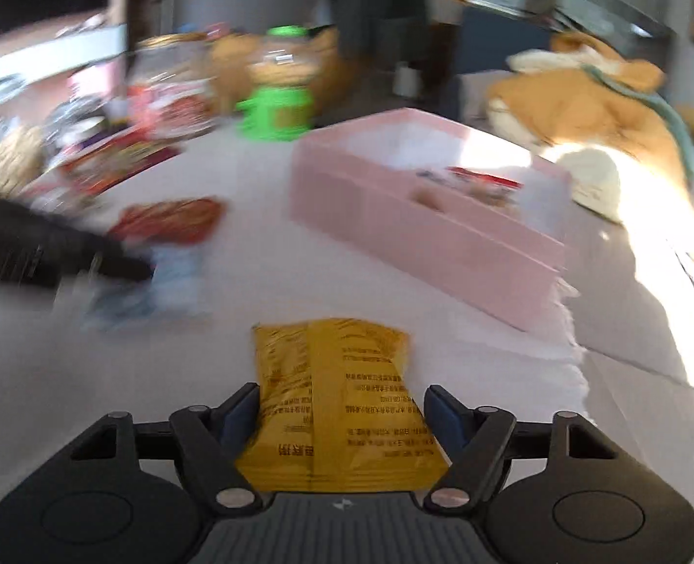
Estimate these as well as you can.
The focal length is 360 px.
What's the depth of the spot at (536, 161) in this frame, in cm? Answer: 32.7 centimeters.
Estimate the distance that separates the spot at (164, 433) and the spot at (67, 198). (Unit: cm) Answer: 33.1 centimeters.
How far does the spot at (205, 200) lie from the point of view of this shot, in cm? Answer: 26.6 centimeters.
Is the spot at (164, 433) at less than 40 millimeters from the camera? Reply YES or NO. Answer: NO.
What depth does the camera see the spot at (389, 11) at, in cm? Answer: 110.7 centimeters.
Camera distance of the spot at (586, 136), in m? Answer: 0.702 meters.
